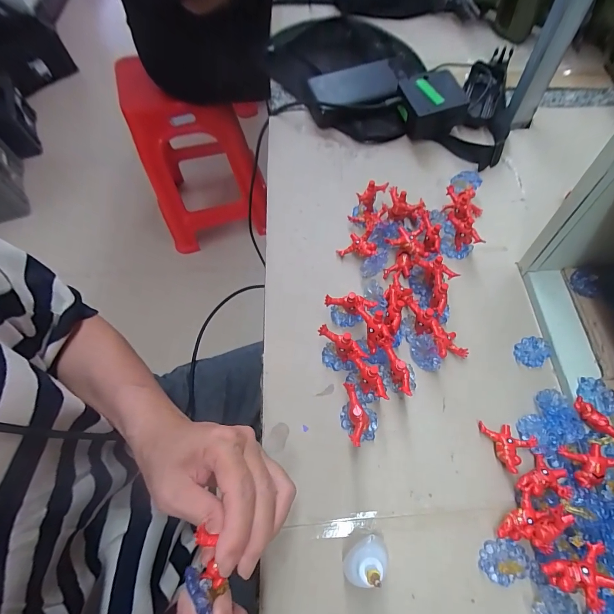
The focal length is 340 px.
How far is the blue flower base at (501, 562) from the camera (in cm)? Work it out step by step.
Endpoints: (478, 562), (530, 562)
True span ≈ 4.1 cm
Span in pixels = 530 − 478 = 52 px
Depth = focal length × true span / span in pixels = 340 × 4.1 / 52 = 26.8 cm
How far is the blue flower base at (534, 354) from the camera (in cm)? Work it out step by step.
Endpoints: (513, 352), (550, 352)
True span ≈ 3.8 cm
Span in pixels = 550 − 513 = 37 px
Depth = focal length × true span / span in pixels = 340 × 3.8 / 37 = 34.9 cm
